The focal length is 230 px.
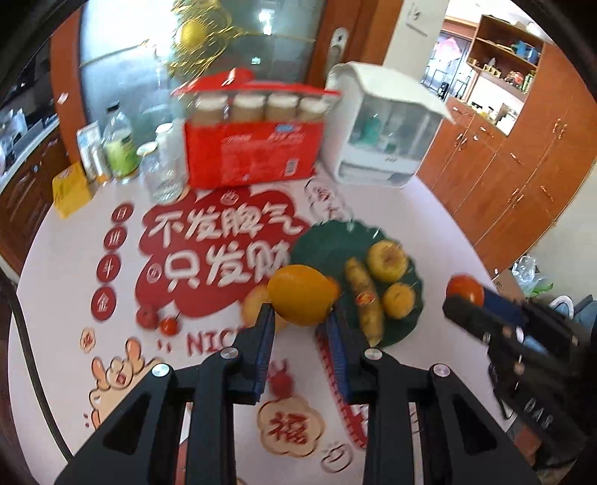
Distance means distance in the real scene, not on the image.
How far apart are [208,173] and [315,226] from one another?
232 millimetres

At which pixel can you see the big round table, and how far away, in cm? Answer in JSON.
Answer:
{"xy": [429, 209], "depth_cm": 57.7}

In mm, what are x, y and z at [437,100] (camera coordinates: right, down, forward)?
(343, -374, 390)

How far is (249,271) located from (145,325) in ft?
0.593

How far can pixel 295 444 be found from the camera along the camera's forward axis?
21.2cm

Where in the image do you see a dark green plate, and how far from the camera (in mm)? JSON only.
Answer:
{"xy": [328, 243], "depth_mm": 401}

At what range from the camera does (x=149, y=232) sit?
1.170 ft

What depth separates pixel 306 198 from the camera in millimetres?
486

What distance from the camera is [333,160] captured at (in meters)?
0.500

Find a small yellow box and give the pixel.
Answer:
(71, 190)

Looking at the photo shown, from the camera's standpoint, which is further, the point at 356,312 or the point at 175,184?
the point at 175,184

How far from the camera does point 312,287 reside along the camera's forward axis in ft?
0.363

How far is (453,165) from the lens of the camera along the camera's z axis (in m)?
1.577

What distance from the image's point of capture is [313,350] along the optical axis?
29.8cm

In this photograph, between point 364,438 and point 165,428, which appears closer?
point 165,428

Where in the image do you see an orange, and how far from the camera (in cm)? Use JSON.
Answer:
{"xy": [302, 295], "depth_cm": 10.9}

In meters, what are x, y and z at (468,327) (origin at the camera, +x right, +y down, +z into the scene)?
(0.099, 0.043, 0.100)

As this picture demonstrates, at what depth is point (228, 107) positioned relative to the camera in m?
0.330

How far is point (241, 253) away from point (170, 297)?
0.446ft

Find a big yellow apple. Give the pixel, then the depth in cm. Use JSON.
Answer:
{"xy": [386, 259], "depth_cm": 35.1}

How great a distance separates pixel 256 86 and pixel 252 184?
21.6cm

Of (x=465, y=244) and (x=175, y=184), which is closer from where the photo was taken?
(x=175, y=184)

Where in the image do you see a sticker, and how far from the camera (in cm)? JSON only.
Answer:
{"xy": [364, 299], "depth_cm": 31.7}
